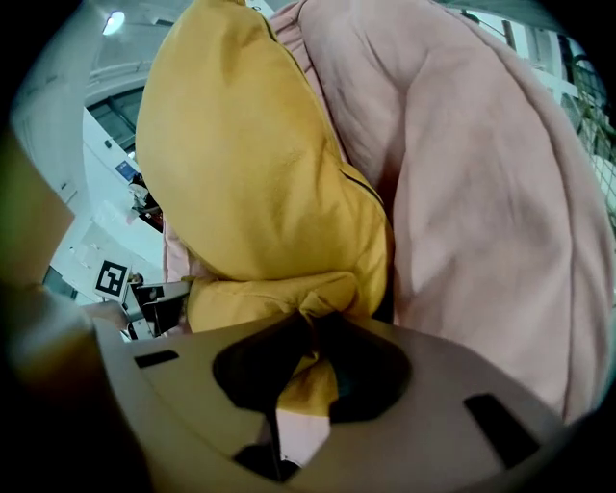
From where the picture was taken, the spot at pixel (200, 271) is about 29.4 cm away.
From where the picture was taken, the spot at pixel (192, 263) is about 29.4 cm away.
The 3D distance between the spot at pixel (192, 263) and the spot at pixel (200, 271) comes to 3.0 cm.
